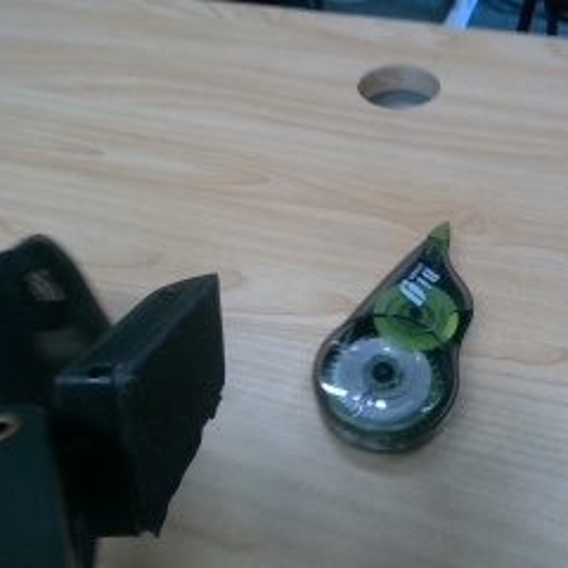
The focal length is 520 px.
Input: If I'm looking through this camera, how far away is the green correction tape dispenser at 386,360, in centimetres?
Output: Approximately 17.6 centimetres.
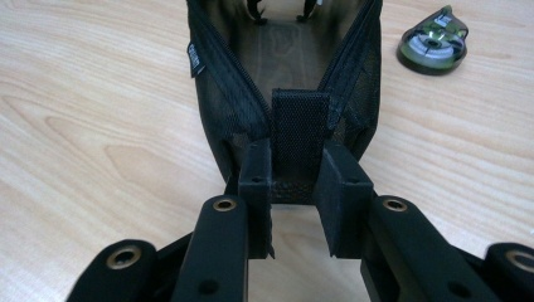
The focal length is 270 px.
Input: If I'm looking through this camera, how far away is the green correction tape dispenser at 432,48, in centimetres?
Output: Approximately 21.4 centimetres.
